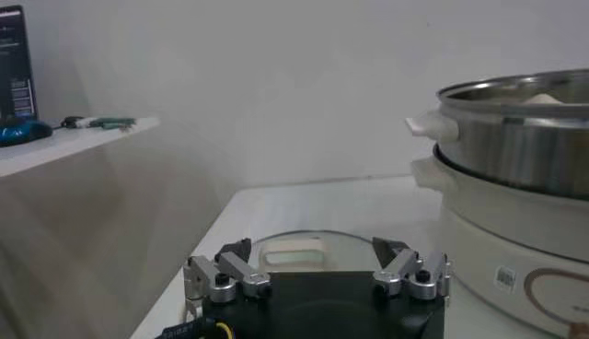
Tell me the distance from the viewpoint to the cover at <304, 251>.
35.7 centimeters
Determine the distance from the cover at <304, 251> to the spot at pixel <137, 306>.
83.4 centimeters
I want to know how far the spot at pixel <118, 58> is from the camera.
68.8 centimeters
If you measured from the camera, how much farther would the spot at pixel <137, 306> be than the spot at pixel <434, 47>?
31.7 centimeters
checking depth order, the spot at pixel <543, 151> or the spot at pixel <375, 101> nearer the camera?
the spot at pixel <543, 151>
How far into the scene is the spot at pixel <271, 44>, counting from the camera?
64.7 centimeters
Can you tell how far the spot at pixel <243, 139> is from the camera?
72.4 centimeters
